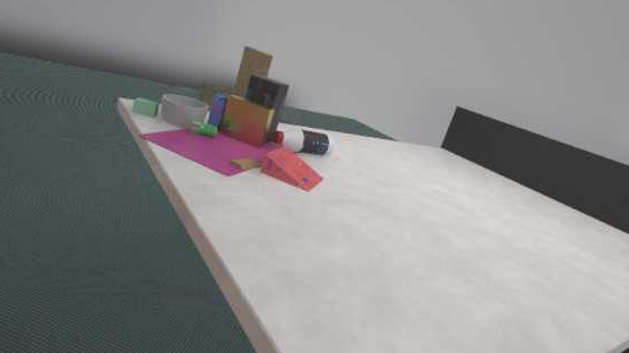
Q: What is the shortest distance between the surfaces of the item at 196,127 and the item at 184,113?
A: 1.0 cm
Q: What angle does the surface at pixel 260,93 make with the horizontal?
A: 90 degrees
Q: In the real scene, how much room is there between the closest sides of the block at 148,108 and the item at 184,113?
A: 0.8 cm
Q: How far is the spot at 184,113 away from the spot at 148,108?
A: 8.9 cm
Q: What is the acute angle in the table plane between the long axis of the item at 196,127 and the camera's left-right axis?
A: 5 degrees
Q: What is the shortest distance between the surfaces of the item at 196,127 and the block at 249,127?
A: 3.4 cm
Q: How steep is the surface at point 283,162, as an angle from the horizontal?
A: 20 degrees
